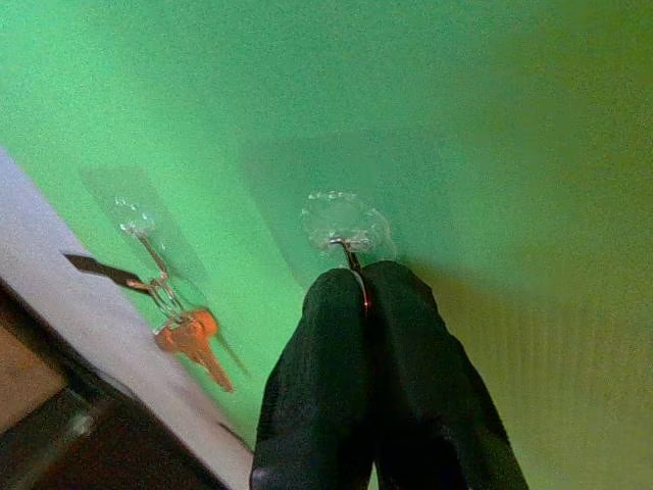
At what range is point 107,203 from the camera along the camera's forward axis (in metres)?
0.157

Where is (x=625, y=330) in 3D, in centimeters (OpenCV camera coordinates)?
(5.9, 1.8, 8.1)

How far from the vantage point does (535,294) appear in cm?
8.6

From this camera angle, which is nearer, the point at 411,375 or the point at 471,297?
the point at 411,375

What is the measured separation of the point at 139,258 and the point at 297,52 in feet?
0.454

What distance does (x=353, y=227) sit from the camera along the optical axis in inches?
3.89

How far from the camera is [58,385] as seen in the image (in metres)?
0.637

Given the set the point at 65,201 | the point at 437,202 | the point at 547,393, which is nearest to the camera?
the point at 437,202

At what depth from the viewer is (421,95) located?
68 millimetres

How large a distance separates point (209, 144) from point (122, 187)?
5.6cm

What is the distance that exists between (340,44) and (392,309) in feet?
0.155

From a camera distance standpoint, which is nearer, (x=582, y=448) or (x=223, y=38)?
(x=223, y=38)

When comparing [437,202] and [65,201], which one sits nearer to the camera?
[437,202]

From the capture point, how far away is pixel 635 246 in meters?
0.067

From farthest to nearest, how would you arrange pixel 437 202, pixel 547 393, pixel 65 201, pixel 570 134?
pixel 65 201 → pixel 547 393 → pixel 437 202 → pixel 570 134

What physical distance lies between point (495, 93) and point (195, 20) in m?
0.056

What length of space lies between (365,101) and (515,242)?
0.039 meters

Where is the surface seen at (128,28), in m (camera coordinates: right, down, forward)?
(-0.042, -0.045, 0.087)

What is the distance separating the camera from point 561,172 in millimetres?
65

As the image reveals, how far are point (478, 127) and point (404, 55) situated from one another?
1.6 cm

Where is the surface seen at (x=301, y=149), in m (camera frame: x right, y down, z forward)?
(-0.005, -0.020, 0.090)

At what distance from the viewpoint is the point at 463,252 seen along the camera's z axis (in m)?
0.087

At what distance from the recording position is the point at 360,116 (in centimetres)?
7.7
